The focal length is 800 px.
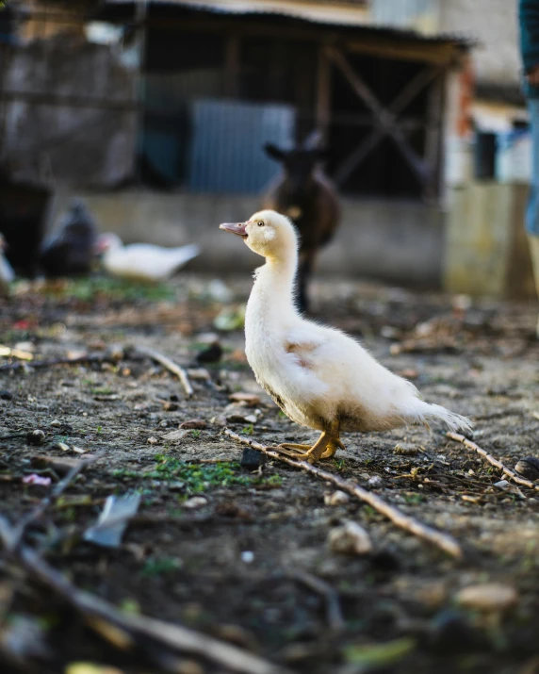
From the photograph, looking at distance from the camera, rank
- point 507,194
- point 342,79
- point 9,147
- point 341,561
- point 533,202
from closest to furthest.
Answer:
point 341,561 < point 533,202 < point 507,194 < point 9,147 < point 342,79

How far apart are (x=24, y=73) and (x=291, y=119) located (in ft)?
14.5

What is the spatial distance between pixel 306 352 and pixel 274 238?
1.73ft

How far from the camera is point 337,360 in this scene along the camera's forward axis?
122 inches

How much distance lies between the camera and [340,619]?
73.9 inches

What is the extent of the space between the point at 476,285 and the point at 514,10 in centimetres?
1303

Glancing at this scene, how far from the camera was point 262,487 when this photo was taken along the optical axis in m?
2.81

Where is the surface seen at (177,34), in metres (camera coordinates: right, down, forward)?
(-1.60, -5.27, 13.98)

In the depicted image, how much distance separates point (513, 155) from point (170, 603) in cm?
1019

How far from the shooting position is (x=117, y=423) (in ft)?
11.9

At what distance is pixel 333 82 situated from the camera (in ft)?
51.3

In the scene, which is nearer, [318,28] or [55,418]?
[55,418]

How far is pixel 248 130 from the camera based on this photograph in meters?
13.6

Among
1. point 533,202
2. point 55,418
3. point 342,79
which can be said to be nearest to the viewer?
point 55,418

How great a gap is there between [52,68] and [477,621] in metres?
12.9

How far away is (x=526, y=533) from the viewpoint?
239 centimetres

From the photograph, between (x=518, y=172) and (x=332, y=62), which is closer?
(x=518, y=172)

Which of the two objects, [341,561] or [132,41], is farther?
[132,41]

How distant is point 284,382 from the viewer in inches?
121

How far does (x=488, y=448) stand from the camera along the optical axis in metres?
3.67

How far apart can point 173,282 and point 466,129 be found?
30.9 feet

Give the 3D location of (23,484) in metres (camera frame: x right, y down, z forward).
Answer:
(-0.80, 0.48, 2.60)

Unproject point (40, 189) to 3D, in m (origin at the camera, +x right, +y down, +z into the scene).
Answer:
(-2.96, -1.91, 10.35)
